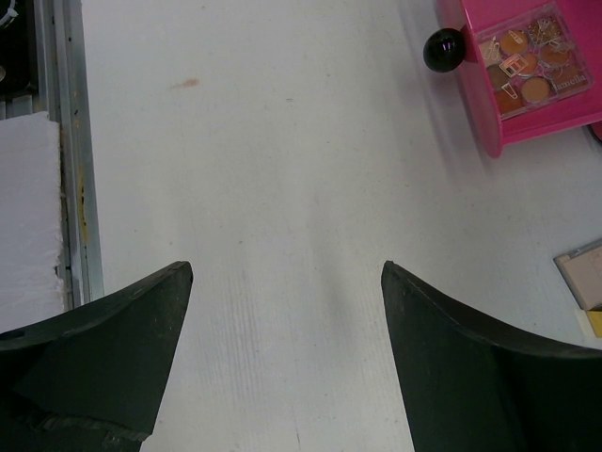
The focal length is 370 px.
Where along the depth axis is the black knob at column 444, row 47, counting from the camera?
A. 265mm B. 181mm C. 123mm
A
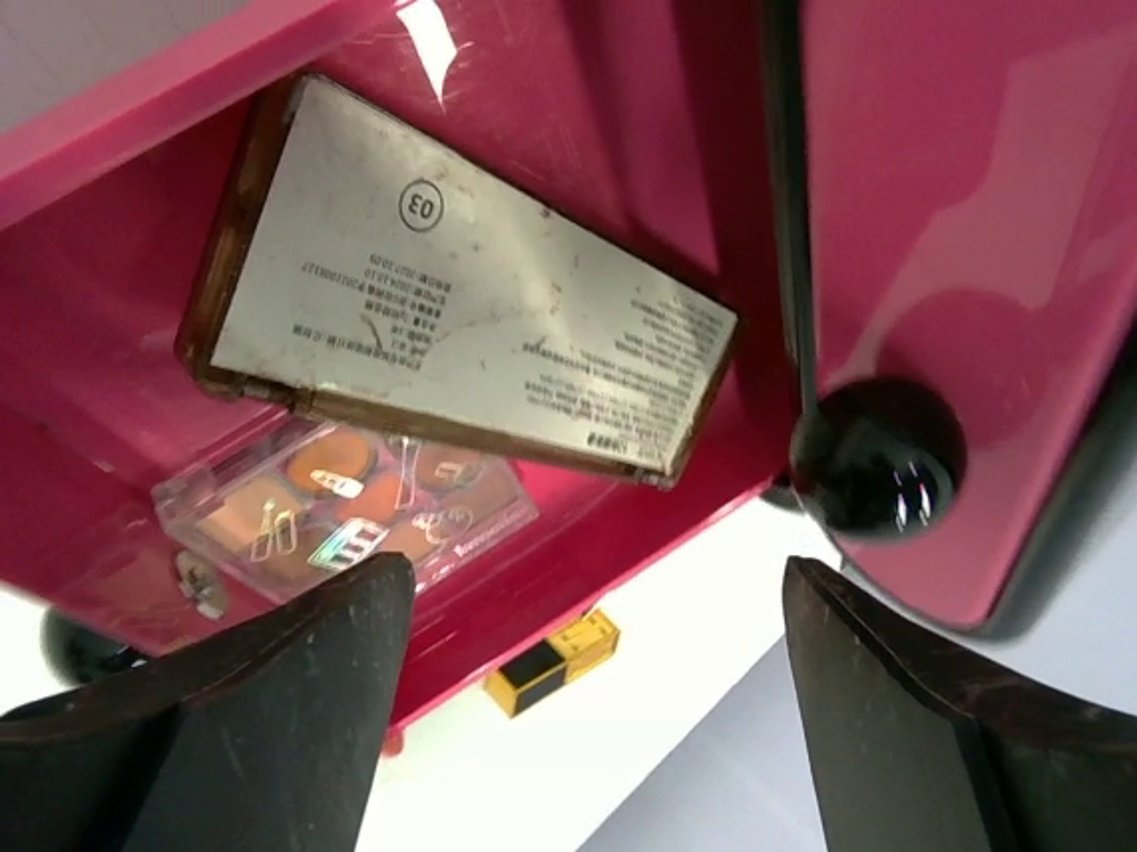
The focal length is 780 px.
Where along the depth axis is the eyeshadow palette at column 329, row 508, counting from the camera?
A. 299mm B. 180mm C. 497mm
B
